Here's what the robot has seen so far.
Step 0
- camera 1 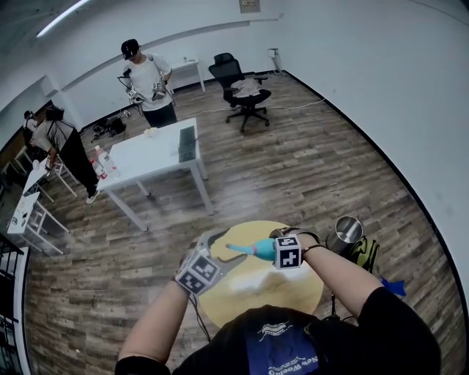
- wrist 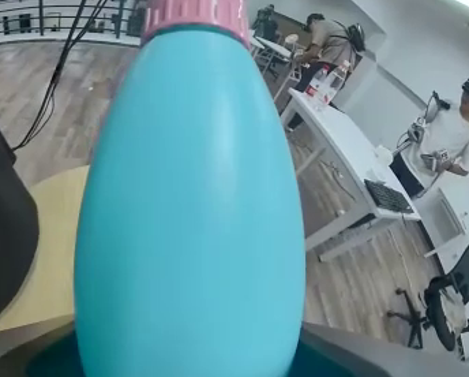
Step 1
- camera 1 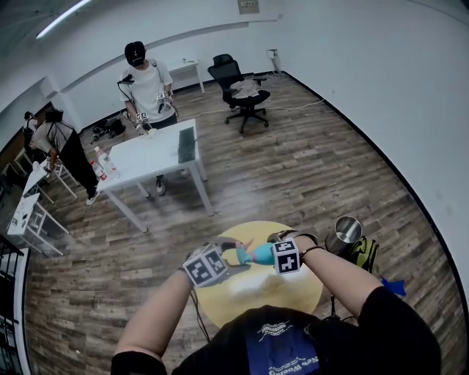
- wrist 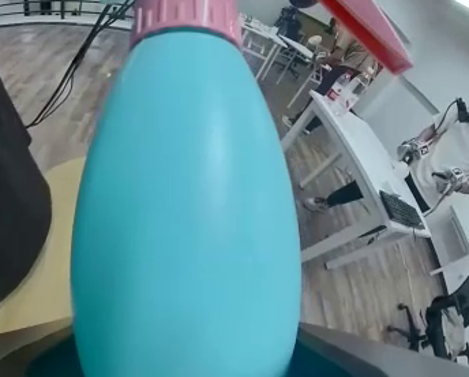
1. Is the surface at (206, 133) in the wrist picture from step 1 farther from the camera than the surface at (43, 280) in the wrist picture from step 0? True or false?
false
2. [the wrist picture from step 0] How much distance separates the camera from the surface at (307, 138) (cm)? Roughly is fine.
330 centimeters
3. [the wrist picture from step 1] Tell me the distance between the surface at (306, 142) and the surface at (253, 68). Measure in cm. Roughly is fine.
181 centimeters
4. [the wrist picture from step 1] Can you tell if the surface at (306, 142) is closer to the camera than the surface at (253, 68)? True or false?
true
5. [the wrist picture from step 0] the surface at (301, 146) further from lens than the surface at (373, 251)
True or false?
true
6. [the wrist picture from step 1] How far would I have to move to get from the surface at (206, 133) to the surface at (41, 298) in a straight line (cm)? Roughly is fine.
37 centimeters
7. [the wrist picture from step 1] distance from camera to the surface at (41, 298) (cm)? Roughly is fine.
22 centimeters
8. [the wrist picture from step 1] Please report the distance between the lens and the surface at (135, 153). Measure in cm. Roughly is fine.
11 centimeters
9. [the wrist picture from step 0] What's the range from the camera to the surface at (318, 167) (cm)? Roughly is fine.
280 centimeters
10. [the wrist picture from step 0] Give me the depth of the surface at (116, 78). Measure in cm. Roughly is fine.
228 centimeters
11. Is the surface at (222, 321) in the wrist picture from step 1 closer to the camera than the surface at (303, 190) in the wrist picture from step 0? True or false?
true
